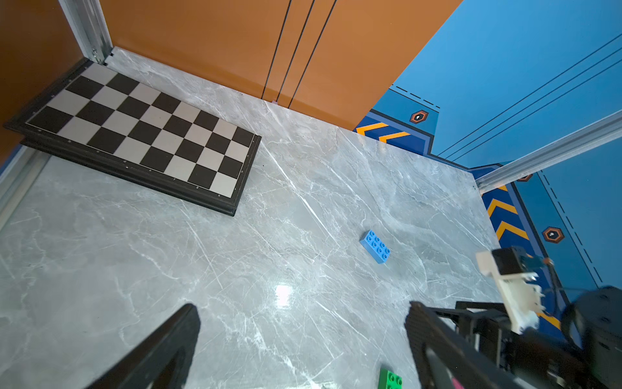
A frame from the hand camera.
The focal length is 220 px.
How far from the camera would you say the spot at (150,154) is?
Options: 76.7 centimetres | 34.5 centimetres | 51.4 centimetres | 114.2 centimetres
34.5 centimetres
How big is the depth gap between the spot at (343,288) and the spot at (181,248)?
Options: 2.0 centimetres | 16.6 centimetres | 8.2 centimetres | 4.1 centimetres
8.2 centimetres
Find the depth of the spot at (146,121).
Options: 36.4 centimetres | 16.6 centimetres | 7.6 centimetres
36.4 centimetres
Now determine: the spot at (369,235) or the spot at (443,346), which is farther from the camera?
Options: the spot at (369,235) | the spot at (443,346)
the spot at (369,235)
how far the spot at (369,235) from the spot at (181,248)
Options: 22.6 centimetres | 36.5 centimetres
36.5 centimetres
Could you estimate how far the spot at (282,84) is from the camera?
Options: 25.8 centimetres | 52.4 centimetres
52.4 centimetres
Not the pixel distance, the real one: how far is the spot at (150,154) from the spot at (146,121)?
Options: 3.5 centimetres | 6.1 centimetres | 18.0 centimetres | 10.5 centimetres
6.1 centimetres
